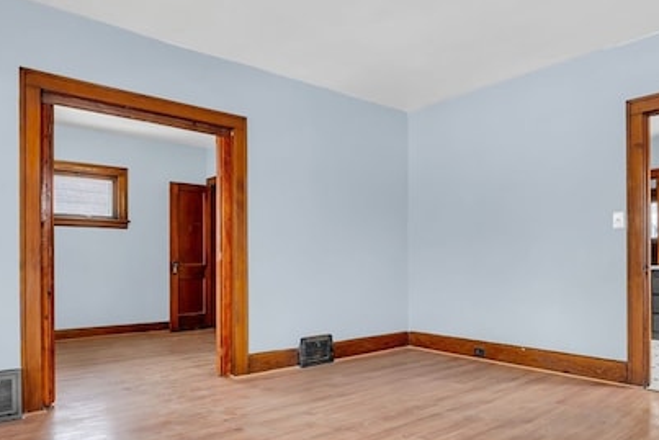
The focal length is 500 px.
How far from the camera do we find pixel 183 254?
7.31 meters

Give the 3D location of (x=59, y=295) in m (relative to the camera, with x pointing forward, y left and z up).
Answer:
(6.25, 3.32, -0.95)

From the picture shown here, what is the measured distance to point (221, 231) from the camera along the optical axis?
14.3ft

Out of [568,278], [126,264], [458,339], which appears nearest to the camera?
[568,278]

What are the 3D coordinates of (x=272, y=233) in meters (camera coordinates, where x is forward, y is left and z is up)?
(4.50, 0.51, -0.13)

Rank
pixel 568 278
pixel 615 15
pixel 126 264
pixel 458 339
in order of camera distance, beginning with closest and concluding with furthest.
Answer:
pixel 615 15
pixel 568 278
pixel 458 339
pixel 126 264

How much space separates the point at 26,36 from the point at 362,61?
240cm

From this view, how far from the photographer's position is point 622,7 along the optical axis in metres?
3.35

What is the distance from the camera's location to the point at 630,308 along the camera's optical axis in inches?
144

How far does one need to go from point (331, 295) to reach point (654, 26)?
3.38 m

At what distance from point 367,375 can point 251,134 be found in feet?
7.58

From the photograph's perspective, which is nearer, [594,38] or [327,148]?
[594,38]

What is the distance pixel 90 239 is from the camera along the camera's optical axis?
6642mm

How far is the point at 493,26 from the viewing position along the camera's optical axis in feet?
12.0

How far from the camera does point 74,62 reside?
3597 mm

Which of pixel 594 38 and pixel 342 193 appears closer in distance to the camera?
pixel 594 38

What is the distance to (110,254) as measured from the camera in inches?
266

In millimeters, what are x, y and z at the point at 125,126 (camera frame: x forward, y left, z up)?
(6564, 2561, 1143)

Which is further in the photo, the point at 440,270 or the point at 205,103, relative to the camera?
the point at 440,270

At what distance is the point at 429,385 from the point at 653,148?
5.13m

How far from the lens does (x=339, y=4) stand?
11.2 ft

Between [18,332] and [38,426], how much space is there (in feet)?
2.05

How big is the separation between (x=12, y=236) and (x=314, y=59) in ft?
8.54
